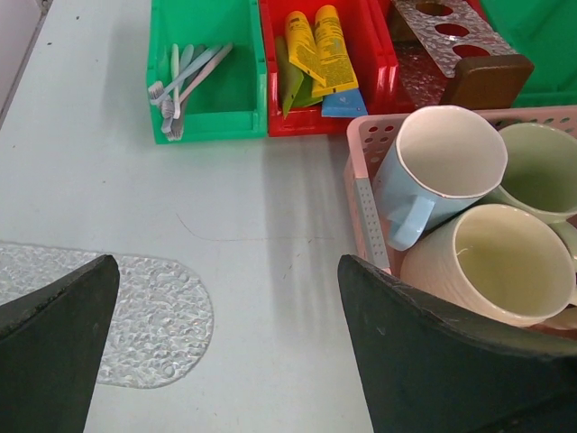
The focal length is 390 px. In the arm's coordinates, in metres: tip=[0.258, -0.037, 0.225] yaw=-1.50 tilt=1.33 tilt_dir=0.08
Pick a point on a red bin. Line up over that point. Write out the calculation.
Red bin: pixel (377, 63)
Where the gripper would land: (240, 349)
Gap right in the image ≈ 0.145 m
Gap up in the image ≈ 0.261 m
Image right, in the arm's axes = (cos(yaw), sin(yaw)) = (cos(-1.50), sin(-1.50)) = (0.071, -0.997)
Image up, in the arm's axes = (-sin(yaw), cos(yaw)) = (0.997, 0.071)
Move = gap right * image right + gap up * image up = 0.145 * (0.071, -0.997) + 0.261 * (0.997, 0.071) = (0.271, -0.126) m
Target = tip + move = (0.258, -0.037) + (0.271, -0.126) = (0.529, -0.163) m
Length of the move = sqrt(0.271^2 + (-0.126)^2) = 0.299 m
Already lined up (within 0.02 m)? 0.299 >= 0.02, so no
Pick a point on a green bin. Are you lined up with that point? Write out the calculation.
Green bin: pixel (207, 89)
Where the gripper would land: (240, 349)
Gap right in the image ≈ -0.035 m
Gap up in the image ≈ 0.308 m
Image right, in the arm's axes = (cos(yaw), sin(yaw)) = (cos(-1.50), sin(-1.50)) = (0.071, -0.997)
Image up, in the arm's axes = (-sin(yaw), cos(yaw)) = (0.997, 0.071)
Move = gap right * image right + gap up * image up = -0.035 * (0.071, -0.997) + 0.308 * (0.997, 0.071) = (0.305, 0.057) m
Target = tip + move = (0.258, -0.037) + (0.305, 0.057) = (0.563, 0.020) m
Length of the move = sqrt(0.305^2 + 0.057^2) = 0.310 m
Lined up (within 0.02 m)? 0.310 >= 0.02, so no
